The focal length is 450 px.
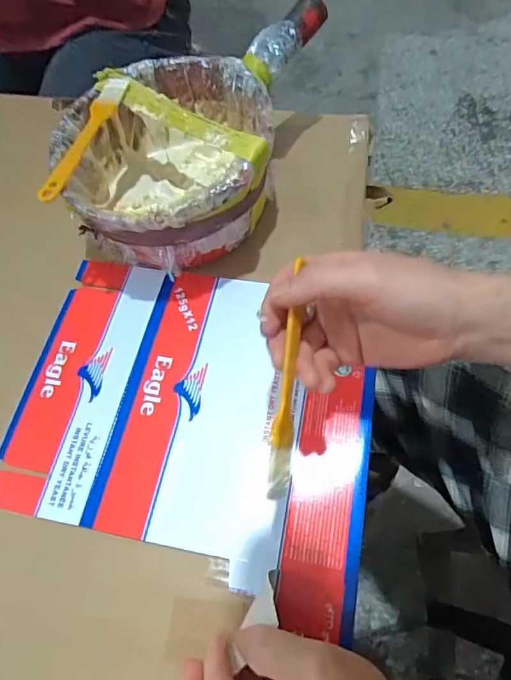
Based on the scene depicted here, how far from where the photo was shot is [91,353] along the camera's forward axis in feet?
1.314

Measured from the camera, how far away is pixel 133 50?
0.701 metres

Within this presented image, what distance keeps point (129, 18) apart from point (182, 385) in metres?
0.606

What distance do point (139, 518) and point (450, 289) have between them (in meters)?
0.266

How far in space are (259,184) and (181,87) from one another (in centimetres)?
14.8

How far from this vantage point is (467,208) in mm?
1428

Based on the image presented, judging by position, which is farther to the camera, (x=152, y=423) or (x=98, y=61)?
(x=98, y=61)

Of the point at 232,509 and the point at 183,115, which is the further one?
the point at 183,115

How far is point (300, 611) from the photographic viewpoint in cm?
29.8

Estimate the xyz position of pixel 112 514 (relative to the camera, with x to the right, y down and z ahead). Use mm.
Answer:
(-107, 131, 337)

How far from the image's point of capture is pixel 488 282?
10.08 inches

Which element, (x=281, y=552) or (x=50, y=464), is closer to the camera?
(x=281, y=552)

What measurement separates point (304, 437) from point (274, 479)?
102mm

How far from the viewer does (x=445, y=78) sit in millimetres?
1719

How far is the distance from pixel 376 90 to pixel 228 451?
1.808 metres

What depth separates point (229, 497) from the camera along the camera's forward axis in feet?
1.106

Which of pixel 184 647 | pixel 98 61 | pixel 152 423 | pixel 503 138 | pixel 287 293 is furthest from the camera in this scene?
pixel 503 138

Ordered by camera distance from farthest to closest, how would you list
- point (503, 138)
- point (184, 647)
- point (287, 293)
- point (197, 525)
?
point (503, 138) → point (197, 525) → point (184, 647) → point (287, 293)

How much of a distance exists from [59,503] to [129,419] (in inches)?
3.14

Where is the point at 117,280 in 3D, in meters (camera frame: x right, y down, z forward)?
(-0.132, -0.057, 0.432)

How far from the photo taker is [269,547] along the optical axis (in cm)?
31.7

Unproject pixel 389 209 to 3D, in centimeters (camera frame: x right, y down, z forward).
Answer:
(41.8, -40.6, 139.9)

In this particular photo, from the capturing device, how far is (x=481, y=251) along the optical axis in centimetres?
133.2
